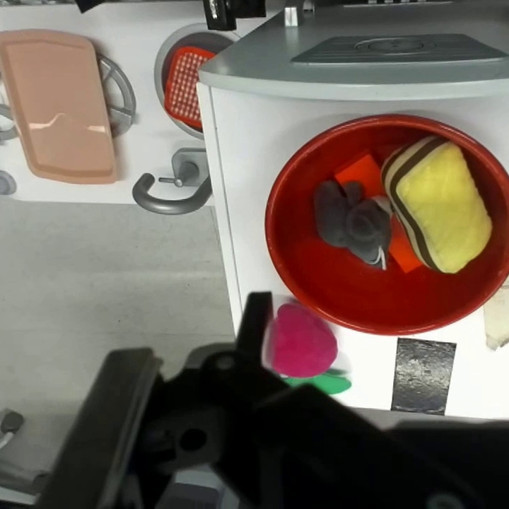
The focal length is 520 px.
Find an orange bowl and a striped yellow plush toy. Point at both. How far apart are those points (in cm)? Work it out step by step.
Orange bowl: pixel (394, 302), depth ~ 38.0 cm
Striped yellow plush toy: pixel (428, 182), depth ~ 29.5 cm
Gap across the image ~ 7.7 cm
Depth gap = 38.0 - 29.5 = 8.5 cm
Straight-line distance = sqrt(gap across the image**2 + depth gap**2) = sqrt(7.7**2 + 8.5**2) = 11.5 cm
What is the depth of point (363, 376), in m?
0.453
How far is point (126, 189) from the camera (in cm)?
84.2
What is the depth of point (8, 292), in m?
1.712
